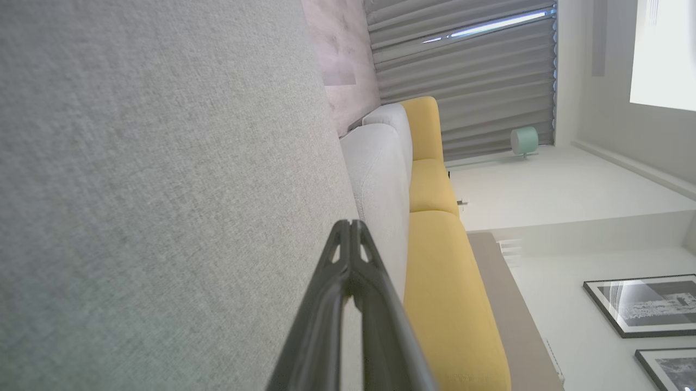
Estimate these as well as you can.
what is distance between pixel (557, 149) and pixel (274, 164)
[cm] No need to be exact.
I get 399 cm.
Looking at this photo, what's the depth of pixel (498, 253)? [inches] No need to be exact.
Roughly 65 in from the viewpoint.
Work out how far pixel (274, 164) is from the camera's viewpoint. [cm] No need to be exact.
Close to 21 cm.
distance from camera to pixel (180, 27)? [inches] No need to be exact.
It's roughly 6 in from the lens.
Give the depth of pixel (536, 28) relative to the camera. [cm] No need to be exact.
It's about 284 cm away.
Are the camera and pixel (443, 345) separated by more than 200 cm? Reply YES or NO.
NO
